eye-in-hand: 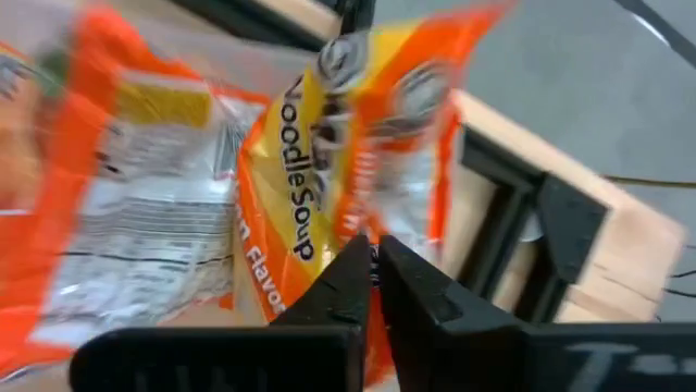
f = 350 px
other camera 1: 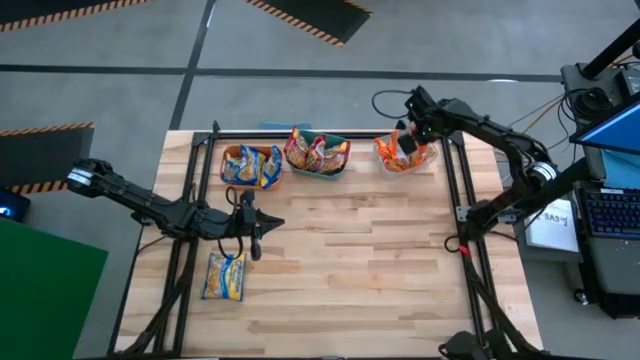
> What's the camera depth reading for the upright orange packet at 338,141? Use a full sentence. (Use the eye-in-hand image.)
The depth of the upright orange packet at 338,141 is 136 millimeters.
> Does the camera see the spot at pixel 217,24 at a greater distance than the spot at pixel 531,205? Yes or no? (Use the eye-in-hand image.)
No.
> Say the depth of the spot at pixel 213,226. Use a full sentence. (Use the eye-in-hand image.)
In camera coordinates, the spot at pixel 213,226 has a depth of 194 millimeters.
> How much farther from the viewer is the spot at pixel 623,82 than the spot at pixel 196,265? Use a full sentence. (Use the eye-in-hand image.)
The camera's distance to the spot at pixel 623,82 is greater than its distance to the spot at pixel 196,265 by 1149 millimeters.
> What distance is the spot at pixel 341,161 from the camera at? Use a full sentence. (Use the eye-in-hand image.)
Along the camera's viewing axis, the spot at pixel 341,161 is 135 millimeters out.
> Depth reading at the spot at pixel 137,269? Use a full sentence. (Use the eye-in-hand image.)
The estimated depth of the spot at pixel 137,269 from the camera is 184 millimeters.
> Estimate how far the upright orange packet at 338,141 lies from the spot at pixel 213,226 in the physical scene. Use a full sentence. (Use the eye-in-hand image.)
From the spot at pixel 213,226 to the upright orange packet at 338,141 it is 98 millimeters.
